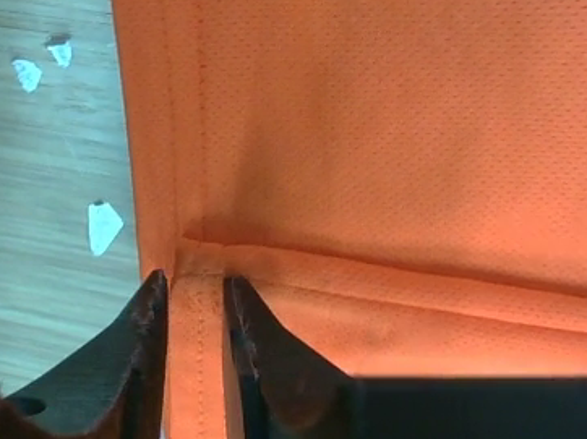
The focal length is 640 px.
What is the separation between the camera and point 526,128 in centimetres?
13.2

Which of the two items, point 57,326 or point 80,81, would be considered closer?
point 80,81

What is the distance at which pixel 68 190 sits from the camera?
152 millimetres

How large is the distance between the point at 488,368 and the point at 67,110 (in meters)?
0.117

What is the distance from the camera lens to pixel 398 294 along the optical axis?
151mm

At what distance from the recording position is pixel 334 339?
0.516 feet

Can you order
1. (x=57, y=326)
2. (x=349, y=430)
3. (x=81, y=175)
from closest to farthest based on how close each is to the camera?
(x=349, y=430) < (x=81, y=175) < (x=57, y=326)

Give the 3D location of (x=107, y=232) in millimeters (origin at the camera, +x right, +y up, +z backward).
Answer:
(-47, -3, -157)

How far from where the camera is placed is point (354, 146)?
0.136 m

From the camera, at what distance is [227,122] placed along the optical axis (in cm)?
13.7

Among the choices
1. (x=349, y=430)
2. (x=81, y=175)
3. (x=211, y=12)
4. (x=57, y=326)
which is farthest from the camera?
(x=57, y=326)

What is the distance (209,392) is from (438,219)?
0.074 metres

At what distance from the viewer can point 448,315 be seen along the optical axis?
6.03 inches

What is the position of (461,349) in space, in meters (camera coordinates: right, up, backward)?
(0.039, -0.031, -0.157)

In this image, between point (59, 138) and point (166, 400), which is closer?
point (59, 138)

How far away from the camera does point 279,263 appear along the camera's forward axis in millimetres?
149

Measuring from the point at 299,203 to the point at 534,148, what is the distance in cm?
4.9

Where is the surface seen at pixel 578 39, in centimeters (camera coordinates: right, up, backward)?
(5.2, 3.3, -12.3)

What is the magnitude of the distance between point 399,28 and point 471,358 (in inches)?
3.17

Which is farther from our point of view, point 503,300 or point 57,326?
point 57,326

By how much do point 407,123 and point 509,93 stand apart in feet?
0.065

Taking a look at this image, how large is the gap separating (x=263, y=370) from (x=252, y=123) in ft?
0.203

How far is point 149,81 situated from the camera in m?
0.133
